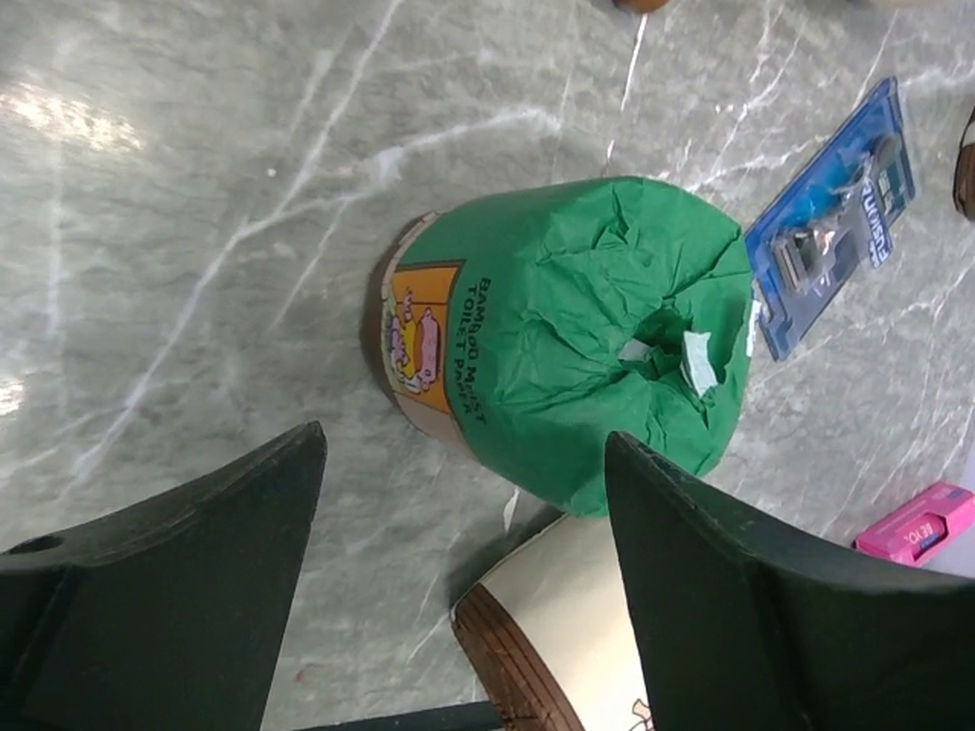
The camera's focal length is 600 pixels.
If crop_x is updated from the blue razor packet at (827,224)'s center x to the cream-wrapped roll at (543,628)'s center x, does the crop move toward the left or right?
left

If a point cloud filter discards everything beyond a cutoff distance, which of the blue razor packet at (827,224) or the cream-wrapped roll could survive while the other is cut?
the cream-wrapped roll

If you edit the photo so the cream-wrapped roll and the blue razor packet at (827,224) trade places, would the cream-wrapped roll then be on the left or right of the blue razor packet at (827,224)?
right

In pixel coordinates where y counts downward from the top row, which of the blue razor packet at (827,224) or the cream-wrapped roll has the larger y value?
the cream-wrapped roll

Moving at the same steady speed straight from the camera, which could the gripper reach first, the blue razor packet at (827,224) or the cream-wrapped roll?
the cream-wrapped roll

Suppose the picture is drawn on a screen starting at its top row. Which shows up first, the cream-wrapped roll or the blue razor packet at (827,224)?
the blue razor packet

